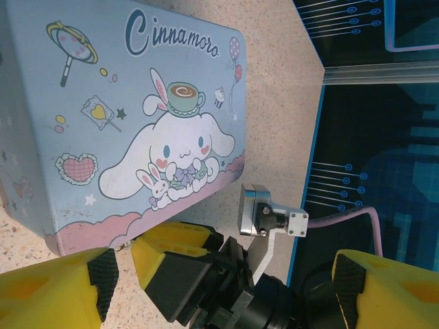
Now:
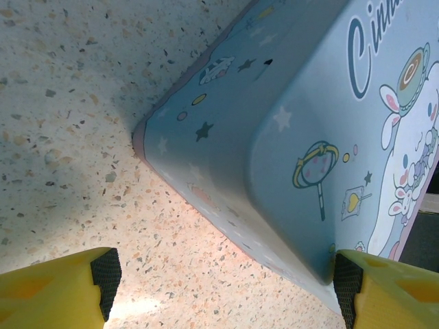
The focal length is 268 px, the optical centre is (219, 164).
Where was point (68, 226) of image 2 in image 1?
out of view
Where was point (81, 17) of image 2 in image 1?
out of view
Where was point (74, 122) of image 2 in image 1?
out of view
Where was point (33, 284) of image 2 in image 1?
on the gripper
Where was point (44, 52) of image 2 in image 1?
out of view
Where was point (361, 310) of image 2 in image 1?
on the gripper
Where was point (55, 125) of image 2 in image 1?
out of view
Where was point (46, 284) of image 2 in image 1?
on the gripper
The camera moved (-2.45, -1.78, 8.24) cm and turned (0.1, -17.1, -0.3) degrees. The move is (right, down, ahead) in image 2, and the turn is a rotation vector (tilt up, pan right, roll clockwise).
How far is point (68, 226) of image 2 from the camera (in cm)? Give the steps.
Same point in image 1: out of view, so can't triangulate
Depth ~ 10.6 cm
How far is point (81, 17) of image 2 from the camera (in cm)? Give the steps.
Same point in image 1: out of view, so can't triangulate
Depth ~ 9.9 cm
